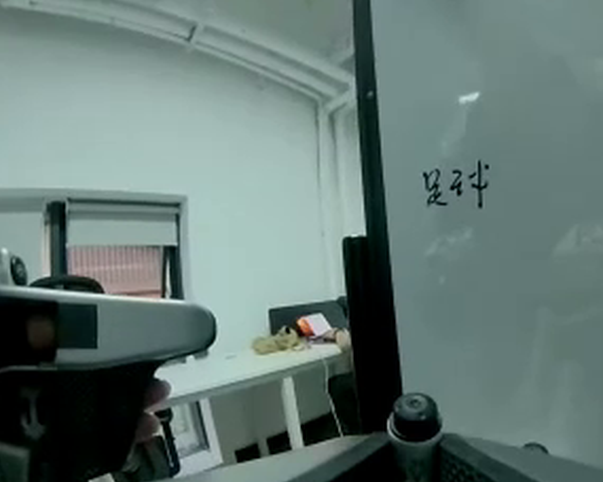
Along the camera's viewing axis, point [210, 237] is 2281 mm out.
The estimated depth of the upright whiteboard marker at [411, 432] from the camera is 84 mm.
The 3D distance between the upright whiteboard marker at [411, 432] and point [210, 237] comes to 2293 mm.
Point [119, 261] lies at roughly 2193 mm from the camera.
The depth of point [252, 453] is 2114 mm.
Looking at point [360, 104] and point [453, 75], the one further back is point [360, 104].
